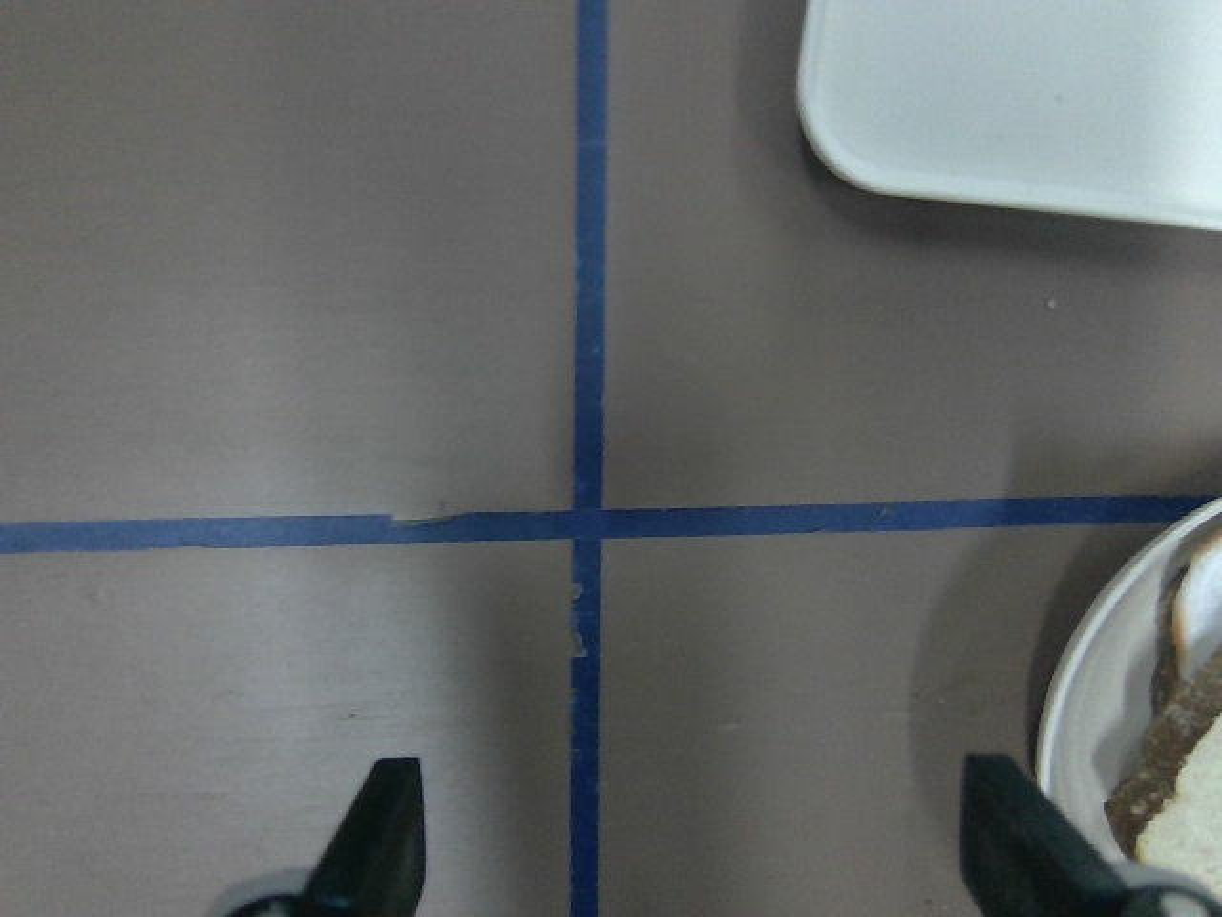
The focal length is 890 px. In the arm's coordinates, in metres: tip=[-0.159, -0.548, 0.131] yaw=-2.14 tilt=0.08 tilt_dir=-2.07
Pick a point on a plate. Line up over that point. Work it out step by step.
Plate: at (1096, 707)
Spot straight below the gripper: (620, 584)
Offset right in the picture ≈ 0.171 m
Offset up in the picture ≈ -0.050 m
Picture right, in the arm's axes = (cos(yaw), sin(yaw)) = (cos(-2.14), sin(-2.14)) = (-0.539, -0.842)
Picture up, in the arm's axes = (-sin(yaw), cos(yaw)) = (0.842, -0.539)
Move = offset right · picture right + offset up · picture up = 0.171 · (-0.539, -0.842) + (-0.050) · (0.842, -0.539) = (-0.134, -0.117) m
New position = tip + move = (-0.159, -0.548) + (-0.134, -0.117) = (-0.293, -0.665) m
Length of the move = √((-0.134)² + (-0.117)²) = 0.178 m
Already lined up (within 0.02 m)? 0.178 ≥ 0.02, so no
